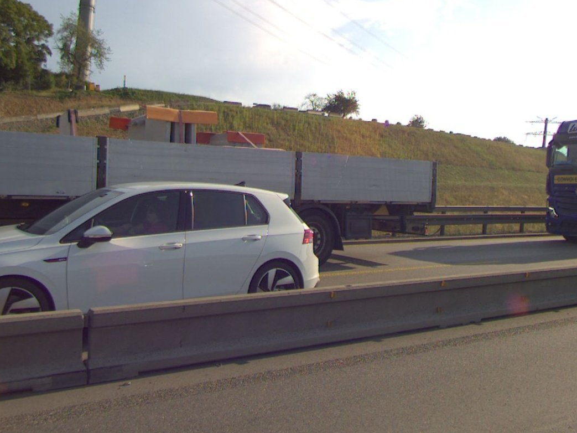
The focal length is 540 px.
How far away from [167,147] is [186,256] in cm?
321

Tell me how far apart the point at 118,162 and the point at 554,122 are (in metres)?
14.4

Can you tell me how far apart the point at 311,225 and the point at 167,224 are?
5.35ft

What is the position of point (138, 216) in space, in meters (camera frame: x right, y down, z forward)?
(-1.43, -0.01, 5.11)

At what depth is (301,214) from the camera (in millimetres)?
6250

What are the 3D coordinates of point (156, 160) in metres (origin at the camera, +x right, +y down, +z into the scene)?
(-1.98, -0.79, 8.00)

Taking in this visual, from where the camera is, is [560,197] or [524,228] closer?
[560,197]

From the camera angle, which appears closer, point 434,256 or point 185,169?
point 185,169

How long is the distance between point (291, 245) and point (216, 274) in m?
0.93

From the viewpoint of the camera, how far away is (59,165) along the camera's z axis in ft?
23.8

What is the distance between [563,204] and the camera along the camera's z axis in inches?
656

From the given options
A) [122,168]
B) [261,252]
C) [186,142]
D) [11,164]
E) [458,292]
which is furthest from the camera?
[186,142]

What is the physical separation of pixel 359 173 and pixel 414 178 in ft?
4.69

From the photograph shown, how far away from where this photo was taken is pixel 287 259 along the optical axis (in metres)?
5.96

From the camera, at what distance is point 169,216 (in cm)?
683

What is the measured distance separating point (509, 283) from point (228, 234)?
356cm

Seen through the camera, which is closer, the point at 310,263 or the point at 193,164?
the point at 310,263

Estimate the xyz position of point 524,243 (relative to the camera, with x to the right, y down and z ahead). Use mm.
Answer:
(6071, 669, 14437)

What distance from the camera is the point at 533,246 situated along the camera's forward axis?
45.3 feet

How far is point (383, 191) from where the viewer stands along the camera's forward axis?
34.6 ft

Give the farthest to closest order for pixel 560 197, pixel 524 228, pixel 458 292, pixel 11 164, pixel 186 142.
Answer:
pixel 524 228, pixel 560 197, pixel 186 142, pixel 11 164, pixel 458 292

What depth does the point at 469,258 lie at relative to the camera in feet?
37.0

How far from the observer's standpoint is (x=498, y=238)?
1565 cm
